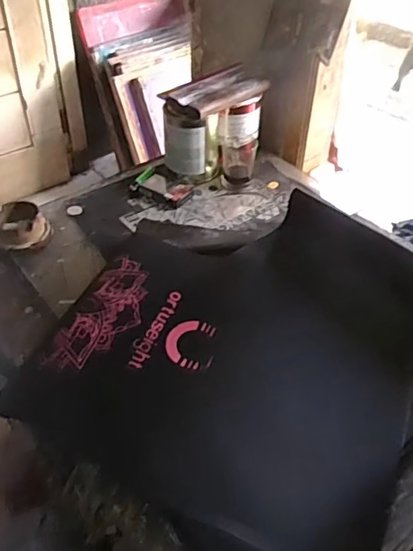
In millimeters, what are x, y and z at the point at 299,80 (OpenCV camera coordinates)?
(184, -390, 1017)

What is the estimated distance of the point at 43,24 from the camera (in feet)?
5.53

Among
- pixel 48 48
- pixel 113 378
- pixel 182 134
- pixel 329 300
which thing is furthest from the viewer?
pixel 48 48

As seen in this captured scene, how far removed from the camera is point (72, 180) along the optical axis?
2072mm

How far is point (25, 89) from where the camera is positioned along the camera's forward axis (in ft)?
5.70

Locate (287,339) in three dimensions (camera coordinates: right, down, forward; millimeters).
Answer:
(110, 86, 733)

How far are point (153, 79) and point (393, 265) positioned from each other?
4.118ft

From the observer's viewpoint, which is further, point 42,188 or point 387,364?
point 42,188

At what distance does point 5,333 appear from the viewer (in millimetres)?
773

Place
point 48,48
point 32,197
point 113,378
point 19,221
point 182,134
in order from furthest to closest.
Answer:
point 32,197 > point 48,48 > point 182,134 > point 19,221 > point 113,378

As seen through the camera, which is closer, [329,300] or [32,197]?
[329,300]

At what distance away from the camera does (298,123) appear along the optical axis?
1076 mm

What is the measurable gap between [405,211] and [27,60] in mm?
1462

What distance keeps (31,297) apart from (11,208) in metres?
0.18

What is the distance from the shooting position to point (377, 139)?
2.33 meters

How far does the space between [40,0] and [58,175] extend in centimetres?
63.9

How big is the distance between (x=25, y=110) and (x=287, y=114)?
110.6cm

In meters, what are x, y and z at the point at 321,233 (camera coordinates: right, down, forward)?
(0.171, -0.065, 0.785)

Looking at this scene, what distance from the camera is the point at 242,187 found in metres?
1.00

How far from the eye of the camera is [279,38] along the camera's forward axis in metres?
0.90

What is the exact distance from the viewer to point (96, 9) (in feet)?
5.99

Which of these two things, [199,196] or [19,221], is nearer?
[19,221]

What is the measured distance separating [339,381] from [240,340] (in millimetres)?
140
